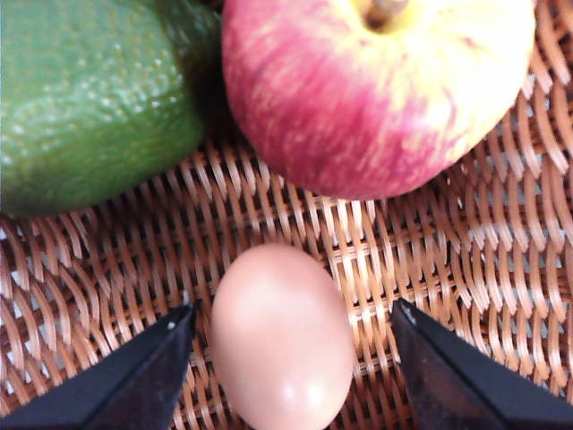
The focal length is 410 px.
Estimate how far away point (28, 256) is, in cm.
13.2
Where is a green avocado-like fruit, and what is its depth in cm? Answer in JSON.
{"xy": [90, 98], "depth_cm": 9.4}
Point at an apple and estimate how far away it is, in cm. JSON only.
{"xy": [376, 90], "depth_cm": 7.6}
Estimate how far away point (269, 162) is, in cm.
10.4
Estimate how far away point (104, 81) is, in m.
0.094
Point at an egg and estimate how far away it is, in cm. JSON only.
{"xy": [282, 335], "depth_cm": 11.1}
